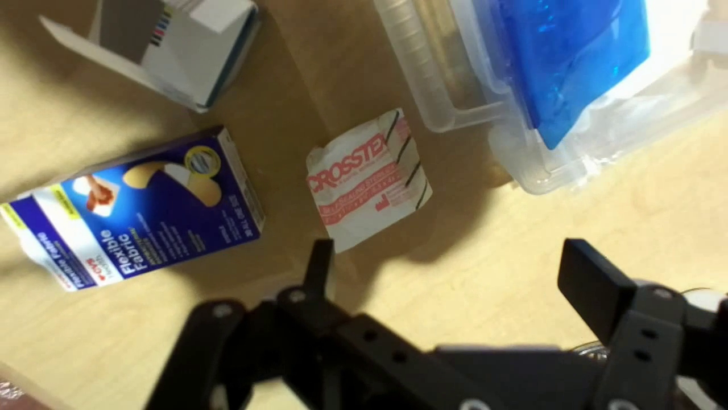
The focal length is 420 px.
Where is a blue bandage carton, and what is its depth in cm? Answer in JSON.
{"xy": [159, 211], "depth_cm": 24.9}
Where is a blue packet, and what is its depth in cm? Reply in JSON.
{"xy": [575, 62], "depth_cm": 24.0}
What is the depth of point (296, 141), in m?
0.276
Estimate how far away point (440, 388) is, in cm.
7.4
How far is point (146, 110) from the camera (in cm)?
25.2
